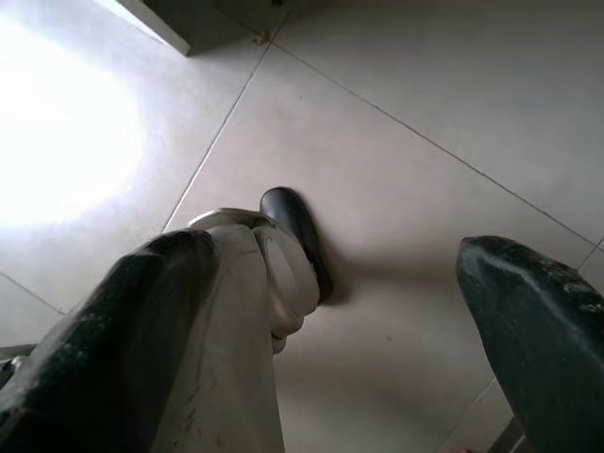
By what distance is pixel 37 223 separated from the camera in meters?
0.660

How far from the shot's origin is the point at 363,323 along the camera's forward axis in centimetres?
63.3

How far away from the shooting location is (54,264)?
66.9cm

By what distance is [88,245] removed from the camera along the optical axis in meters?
0.659

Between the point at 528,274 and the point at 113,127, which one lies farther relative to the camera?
the point at 113,127

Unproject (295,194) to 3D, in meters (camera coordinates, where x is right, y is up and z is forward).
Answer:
(-0.011, 0.044, 0.613)

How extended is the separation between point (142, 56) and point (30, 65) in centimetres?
19.0

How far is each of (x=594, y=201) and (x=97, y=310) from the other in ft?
2.318

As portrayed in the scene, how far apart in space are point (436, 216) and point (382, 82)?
22.3 centimetres

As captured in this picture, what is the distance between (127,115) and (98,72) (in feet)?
0.269

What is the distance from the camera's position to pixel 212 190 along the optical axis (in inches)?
24.70

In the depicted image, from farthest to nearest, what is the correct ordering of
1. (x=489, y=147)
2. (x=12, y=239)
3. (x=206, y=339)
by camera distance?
(x=12, y=239)
(x=489, y=147)
(x=206, y=339)

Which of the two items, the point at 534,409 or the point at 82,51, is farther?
the point at 82,51

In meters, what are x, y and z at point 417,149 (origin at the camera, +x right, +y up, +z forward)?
(0.177, 0.112, 0.586)

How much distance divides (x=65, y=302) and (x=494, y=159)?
76.2cm

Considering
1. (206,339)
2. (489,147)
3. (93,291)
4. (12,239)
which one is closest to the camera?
(93,291)

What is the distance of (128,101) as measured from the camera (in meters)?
0.616

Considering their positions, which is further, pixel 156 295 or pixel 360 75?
pixel 360 75

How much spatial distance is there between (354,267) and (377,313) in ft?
0.285

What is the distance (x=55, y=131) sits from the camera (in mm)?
634

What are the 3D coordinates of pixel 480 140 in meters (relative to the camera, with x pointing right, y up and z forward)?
(0.271, 0.125, 0.577)

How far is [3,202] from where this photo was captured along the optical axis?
659mm

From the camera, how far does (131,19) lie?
0.578 meters
